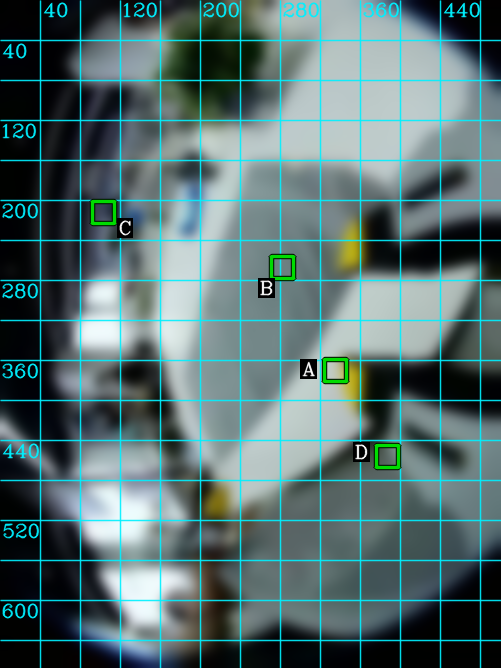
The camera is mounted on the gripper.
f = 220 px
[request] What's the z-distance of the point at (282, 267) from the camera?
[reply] 32 centimetres
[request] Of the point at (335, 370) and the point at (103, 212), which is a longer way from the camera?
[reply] the point at (103, 212)
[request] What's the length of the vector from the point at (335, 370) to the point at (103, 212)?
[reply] 740 centimetres
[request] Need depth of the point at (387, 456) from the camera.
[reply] 16 centimetres
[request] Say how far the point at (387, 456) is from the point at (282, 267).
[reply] 29 centimetres
